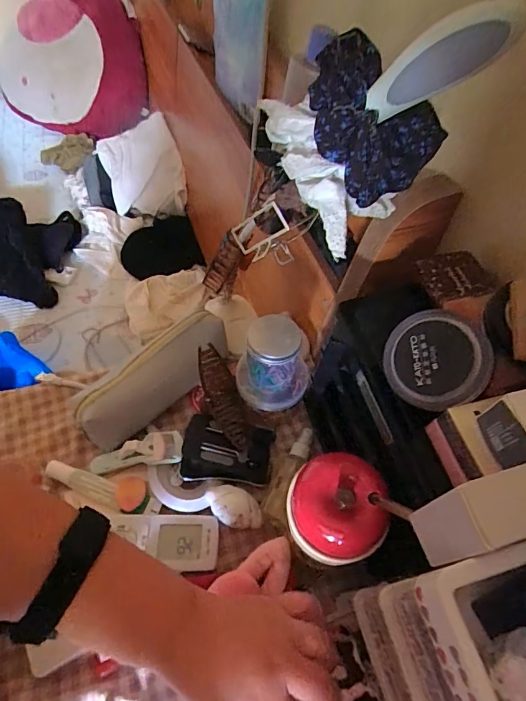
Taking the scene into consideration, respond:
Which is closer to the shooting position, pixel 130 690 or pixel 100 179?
pixel 130 690

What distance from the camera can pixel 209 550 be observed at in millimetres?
423

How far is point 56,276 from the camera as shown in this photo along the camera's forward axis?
3.458 feet

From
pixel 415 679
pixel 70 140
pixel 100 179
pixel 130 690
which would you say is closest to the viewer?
pixel 415 679

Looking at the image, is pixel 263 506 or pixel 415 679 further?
pixel 263 506

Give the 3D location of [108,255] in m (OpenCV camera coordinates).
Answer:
(-0.405, -0.248, 1.097)

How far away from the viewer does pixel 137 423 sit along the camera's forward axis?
48.8 centimetres

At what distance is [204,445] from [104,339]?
583 mm

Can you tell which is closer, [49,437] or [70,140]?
[49,437]

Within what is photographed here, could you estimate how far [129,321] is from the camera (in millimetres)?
947

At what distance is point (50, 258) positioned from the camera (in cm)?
112.9

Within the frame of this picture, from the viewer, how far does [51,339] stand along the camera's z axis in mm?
956

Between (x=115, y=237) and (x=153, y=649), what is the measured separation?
40.63 inches

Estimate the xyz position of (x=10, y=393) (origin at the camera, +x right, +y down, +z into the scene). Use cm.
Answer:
(-31.2, 5.3, 51.7)

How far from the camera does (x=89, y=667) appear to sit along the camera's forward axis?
377mm

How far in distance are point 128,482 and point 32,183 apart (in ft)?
3.999

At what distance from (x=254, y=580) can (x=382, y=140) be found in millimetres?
370

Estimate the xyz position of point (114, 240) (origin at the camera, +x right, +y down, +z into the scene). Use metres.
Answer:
(-0.398, -0.295, 1.118)

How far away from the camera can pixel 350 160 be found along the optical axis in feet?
1.011

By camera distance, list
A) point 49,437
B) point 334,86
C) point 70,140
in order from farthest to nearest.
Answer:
point 70,140 → point 49,437 → point 334,86

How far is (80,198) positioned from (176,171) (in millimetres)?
311

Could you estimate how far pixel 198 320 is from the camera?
51.0 cm

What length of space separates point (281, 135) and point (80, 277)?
875 mm
